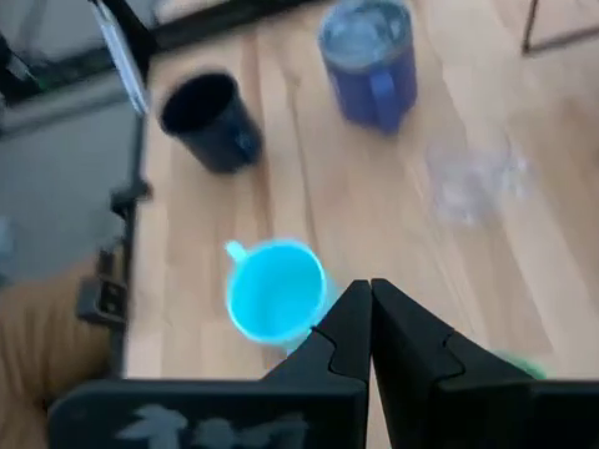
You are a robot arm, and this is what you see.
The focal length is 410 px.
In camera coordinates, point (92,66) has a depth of 69.4 cm.
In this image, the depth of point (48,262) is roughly 169.0 cm.
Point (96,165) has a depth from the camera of 186.5 cm.
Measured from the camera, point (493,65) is 46.6 cm away.
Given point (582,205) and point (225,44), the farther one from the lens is point (225,44).
